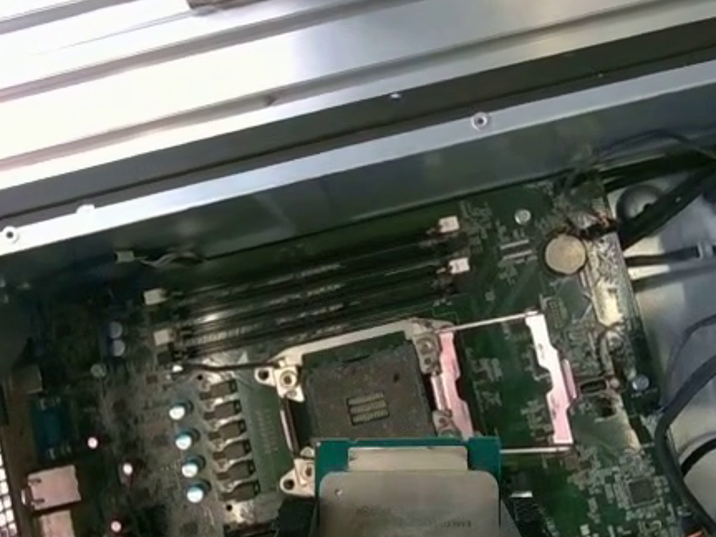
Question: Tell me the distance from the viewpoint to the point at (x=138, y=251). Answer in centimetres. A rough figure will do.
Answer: 30 centimetres, roughly.

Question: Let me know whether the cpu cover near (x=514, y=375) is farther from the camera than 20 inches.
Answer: no

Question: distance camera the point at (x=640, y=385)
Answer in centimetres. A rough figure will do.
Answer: It's roughly 32 centimetres from the lens.

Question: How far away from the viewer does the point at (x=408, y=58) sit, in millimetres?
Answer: 365 millimetres or so.

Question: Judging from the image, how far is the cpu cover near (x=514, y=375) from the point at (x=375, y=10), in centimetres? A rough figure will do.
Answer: Looks like 21 centimetres.

